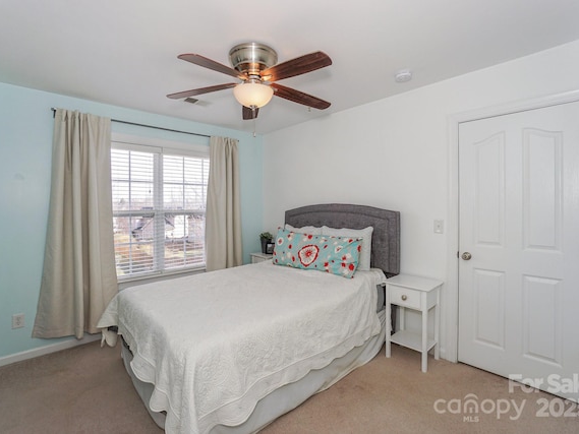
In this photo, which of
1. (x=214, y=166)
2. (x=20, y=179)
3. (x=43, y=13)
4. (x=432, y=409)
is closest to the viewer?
(x=43, y=13)

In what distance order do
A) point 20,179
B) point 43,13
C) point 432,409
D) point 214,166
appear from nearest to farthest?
point 43,13
point 432,409
point 20,179
point 214,166

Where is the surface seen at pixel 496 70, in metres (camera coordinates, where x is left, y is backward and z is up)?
(-1.60, -2.26, 1.14)

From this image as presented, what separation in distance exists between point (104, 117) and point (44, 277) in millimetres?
1660

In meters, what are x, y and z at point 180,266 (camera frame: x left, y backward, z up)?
(1.37, -3.65, -0.63)

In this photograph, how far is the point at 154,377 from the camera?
1.63m

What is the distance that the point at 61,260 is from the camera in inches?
107

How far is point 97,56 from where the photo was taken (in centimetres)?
209

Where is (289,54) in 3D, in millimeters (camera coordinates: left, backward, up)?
(2, -2051, 1150)

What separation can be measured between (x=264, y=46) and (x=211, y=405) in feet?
6.96

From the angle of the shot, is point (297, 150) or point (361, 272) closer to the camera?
point (361, 272)

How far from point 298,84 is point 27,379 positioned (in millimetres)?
3287

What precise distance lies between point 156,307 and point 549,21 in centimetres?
300

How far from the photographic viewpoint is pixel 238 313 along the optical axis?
1813mm

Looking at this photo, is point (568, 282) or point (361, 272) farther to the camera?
point (361, 272)

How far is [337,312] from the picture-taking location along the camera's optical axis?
2.13 metres

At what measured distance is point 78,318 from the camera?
9.05ft

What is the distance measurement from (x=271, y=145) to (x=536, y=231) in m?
3.20

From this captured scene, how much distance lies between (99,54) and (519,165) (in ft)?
10.5

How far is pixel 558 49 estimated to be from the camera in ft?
6.58

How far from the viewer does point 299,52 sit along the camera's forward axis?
2.03 meters

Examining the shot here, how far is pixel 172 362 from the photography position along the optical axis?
1.44m

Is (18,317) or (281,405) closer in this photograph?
(281,405)
